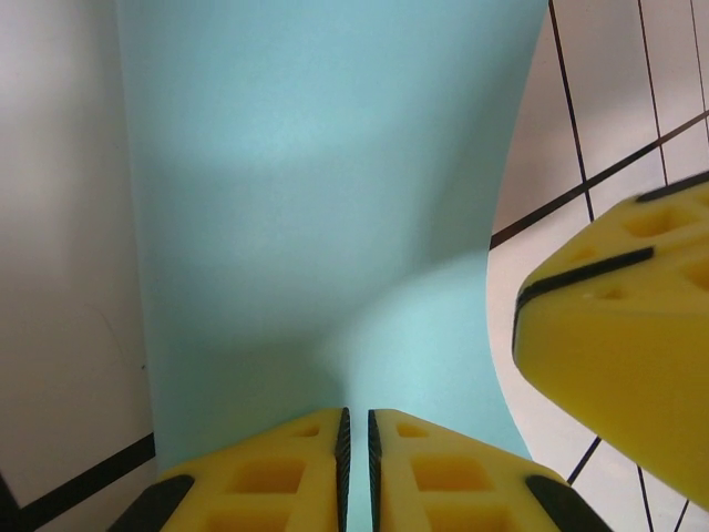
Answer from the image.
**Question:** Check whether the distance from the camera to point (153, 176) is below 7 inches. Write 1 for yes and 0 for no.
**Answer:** 1

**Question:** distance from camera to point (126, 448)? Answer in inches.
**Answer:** 2.8 inches

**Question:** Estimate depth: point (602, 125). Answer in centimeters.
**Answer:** 19.2 centimeters

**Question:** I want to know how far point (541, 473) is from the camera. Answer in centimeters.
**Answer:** 6.4 centimeters

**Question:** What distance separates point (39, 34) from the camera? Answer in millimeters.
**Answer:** 66 millimeters

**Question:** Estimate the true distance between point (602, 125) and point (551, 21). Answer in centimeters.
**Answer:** 5.4 centimeters

